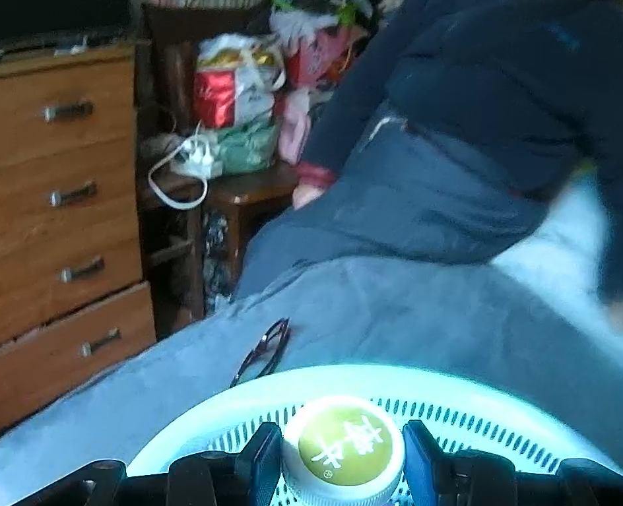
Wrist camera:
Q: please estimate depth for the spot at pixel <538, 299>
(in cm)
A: Maybe 75.1 centimetres.
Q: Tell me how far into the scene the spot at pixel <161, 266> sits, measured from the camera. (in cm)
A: It's about 147.8 centimetres away.
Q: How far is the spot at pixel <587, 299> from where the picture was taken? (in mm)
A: About 700 millimetres.
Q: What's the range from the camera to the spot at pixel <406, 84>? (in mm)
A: Approximately 788 millimetres.
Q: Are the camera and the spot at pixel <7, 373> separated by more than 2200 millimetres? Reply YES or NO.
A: NO
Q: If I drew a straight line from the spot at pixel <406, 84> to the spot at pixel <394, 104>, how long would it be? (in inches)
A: I'd say 1.6 inches.
